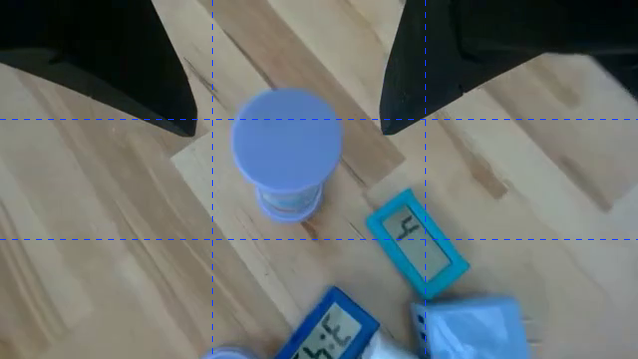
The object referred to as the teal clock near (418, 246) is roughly 6 centimetres long.
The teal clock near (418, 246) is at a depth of 21 centimetres.
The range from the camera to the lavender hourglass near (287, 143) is 12 centimetres.
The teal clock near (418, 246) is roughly 4 centimetres across.
